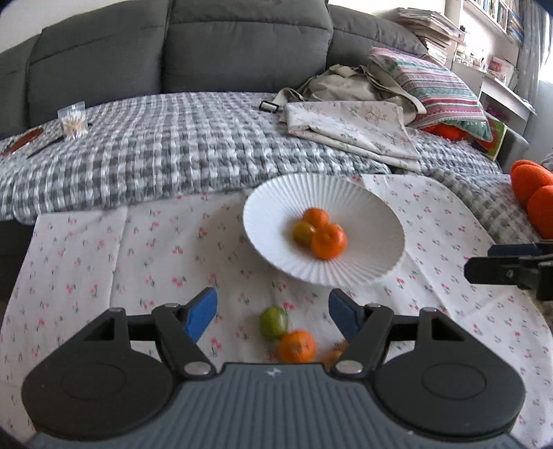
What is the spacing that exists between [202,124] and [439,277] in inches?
19.05

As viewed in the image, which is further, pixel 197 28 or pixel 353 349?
pixel 197 28

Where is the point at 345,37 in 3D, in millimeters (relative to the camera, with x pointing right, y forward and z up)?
(275, 750, 746)

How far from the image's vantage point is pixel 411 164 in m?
0.48

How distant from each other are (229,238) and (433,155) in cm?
54.0

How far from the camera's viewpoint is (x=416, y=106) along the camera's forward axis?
0.53 metres

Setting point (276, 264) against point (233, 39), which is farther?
point (233, 39)

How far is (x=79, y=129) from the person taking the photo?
42.4cm

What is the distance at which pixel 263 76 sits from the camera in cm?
73.3

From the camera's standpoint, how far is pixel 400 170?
0.49 metres

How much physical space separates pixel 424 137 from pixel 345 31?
0.56m

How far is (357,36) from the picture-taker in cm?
75.7

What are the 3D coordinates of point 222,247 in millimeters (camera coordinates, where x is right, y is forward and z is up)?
(-64, 319, -20)

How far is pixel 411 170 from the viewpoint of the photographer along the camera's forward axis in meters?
0.48

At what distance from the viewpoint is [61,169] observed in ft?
1.07

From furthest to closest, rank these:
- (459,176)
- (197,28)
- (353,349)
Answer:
(197,28), (459,176), (353,349)

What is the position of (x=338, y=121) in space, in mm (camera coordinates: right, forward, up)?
(154, 555, 262)

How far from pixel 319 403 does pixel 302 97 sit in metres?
0.75

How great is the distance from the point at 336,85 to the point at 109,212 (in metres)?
0.67

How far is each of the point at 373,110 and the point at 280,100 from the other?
26.3cm

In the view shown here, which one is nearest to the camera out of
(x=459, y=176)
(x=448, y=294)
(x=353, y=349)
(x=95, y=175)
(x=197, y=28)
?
(x=353, y=349)

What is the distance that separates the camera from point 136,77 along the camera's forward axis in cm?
64.7

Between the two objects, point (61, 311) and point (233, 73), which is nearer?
point (61, 311)
